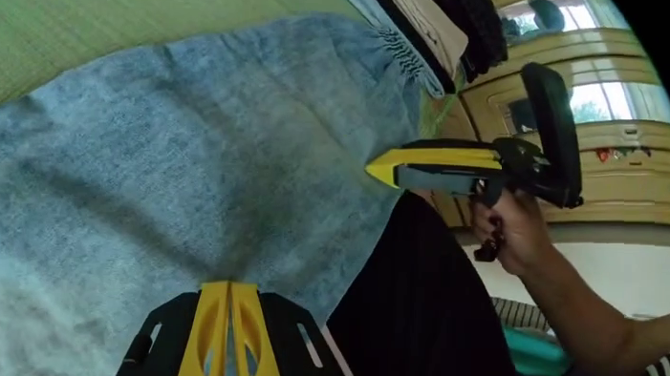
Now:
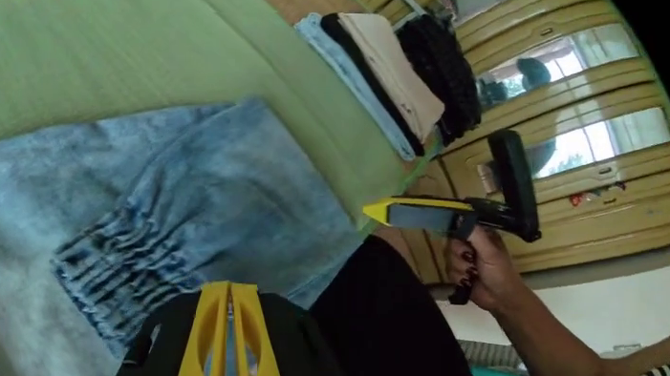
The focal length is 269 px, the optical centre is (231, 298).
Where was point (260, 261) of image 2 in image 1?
[271, 248]
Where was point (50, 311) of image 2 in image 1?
[16, 354]
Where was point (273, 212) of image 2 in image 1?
[285, 179]
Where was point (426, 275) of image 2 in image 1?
[449, 218]
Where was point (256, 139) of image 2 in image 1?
[252, 79]
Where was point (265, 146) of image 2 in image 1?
[265, 87]
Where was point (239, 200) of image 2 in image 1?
[236, 169]
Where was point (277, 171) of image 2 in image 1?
[285, 120]
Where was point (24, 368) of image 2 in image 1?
out of view
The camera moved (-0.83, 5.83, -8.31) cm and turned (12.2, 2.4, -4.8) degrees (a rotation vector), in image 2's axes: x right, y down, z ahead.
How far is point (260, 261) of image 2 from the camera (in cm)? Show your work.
In image 1: (271, 248)
Lens distortion: small
Corrected for the turn = (271, 248) rotated by (-12.2, -2.4, 4.8) degrees = (261, 309)
Shift in y = 309 - 261 = 48 px
Pixels from centre = 309 - 298 = 11 px
Depth = (focal length · move down - pixels from centre · move ahead) / shift = (269 · 5.83 - 11 · (-8.31)) / 48 = (1568.27 - (-91.41)) / 48 = 1659.68 / 48 = 34.6 cm
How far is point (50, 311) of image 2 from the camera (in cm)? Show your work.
In image 1: (16, 354)
Lens distortion: too large to triangulate
Depth by eye ≈ 25.5 cm
